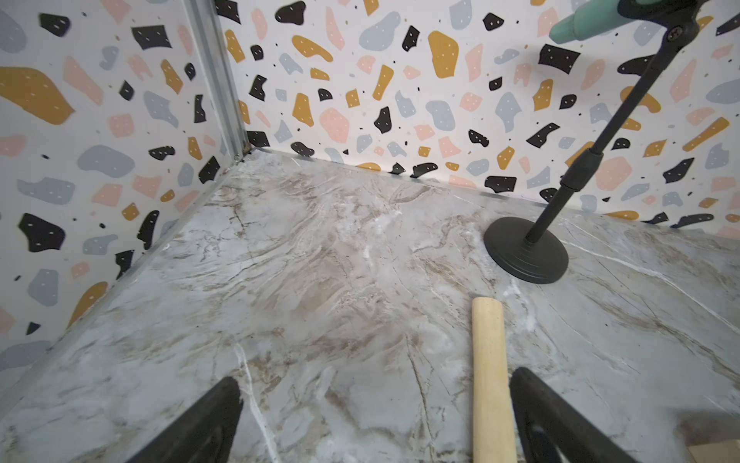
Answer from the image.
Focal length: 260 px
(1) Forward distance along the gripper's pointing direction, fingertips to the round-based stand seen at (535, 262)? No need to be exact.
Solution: 23 cm
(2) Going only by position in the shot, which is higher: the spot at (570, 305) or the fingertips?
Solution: the spot at (570, 305)
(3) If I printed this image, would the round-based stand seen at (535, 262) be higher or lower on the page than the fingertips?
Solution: higher
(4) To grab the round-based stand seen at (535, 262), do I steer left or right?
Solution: right
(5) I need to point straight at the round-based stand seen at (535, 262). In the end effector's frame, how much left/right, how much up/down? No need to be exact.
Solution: 23 cm to the right and 9 cm down
